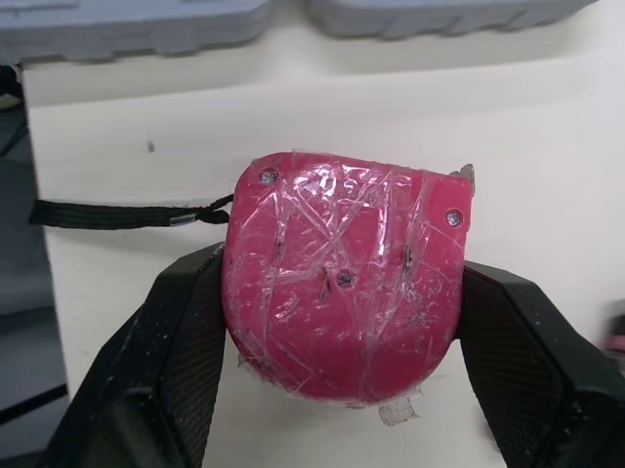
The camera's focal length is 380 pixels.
The tape measure near (341, 283) — depth in millimetres? Leave out the unit.
83

Do you see a black strap anywhere? (yes/no)
yes

From where the camera is, is the surface at (125, 337) the more distant one compared to the surface at (116, 201)? (yes/no)
no

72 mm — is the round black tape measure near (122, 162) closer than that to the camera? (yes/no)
not found

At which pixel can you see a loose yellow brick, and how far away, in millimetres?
loose yellow brick not found

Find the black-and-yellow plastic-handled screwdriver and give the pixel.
not in this picture

